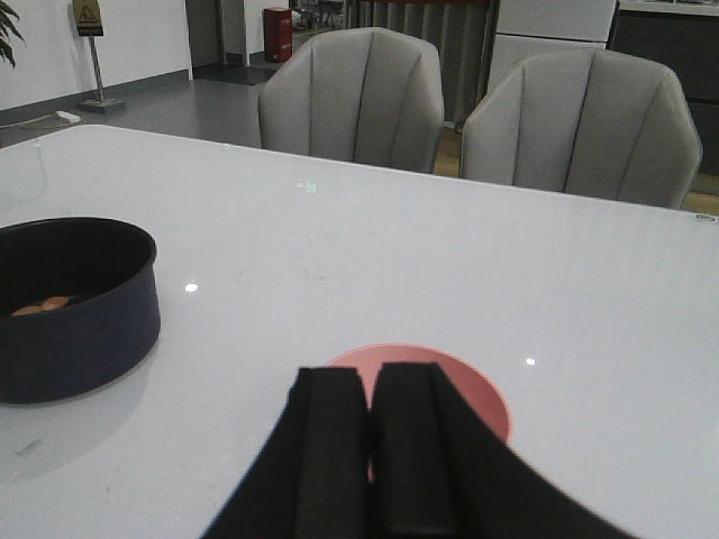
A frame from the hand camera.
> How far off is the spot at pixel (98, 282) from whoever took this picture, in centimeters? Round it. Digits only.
56
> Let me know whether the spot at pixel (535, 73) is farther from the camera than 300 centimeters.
no
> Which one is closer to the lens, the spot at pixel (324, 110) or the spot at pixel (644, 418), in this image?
spot at pixel (644, 418)
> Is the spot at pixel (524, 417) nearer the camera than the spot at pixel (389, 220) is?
yes
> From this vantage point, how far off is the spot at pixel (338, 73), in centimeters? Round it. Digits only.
142
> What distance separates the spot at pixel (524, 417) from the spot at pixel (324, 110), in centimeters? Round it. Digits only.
115
